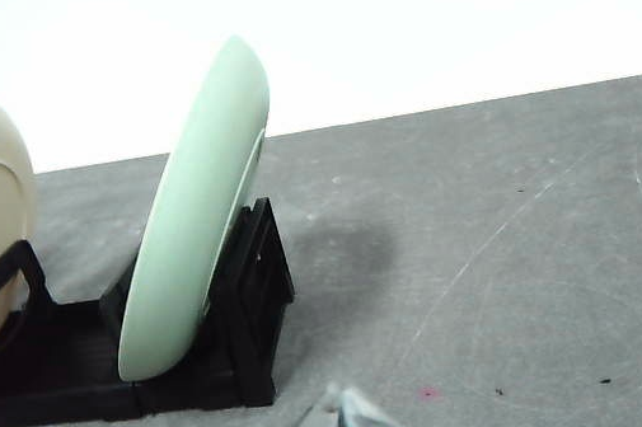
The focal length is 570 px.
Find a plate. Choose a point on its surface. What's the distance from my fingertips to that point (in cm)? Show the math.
Where the fingertips would meet: at (341, 403), depth ≈ 13.4 cm
Plate: at (211, 164), depth ≈ 24.6 cm
Forward = object depth − fingertip depth = 24.6 − 13.4 = 11.2 cm
Right of the fingertips ≈ -5.6 cm
Down from the fingertips ≈ -8.1 cm
Straight-line distance = √(forward² + right² + down²) = √(11.2² + (-5.6)² + (-8.1)²) = 14.9 cm
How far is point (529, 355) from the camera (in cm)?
32.1
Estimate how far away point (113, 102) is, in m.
0.777
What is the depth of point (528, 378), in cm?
30.6
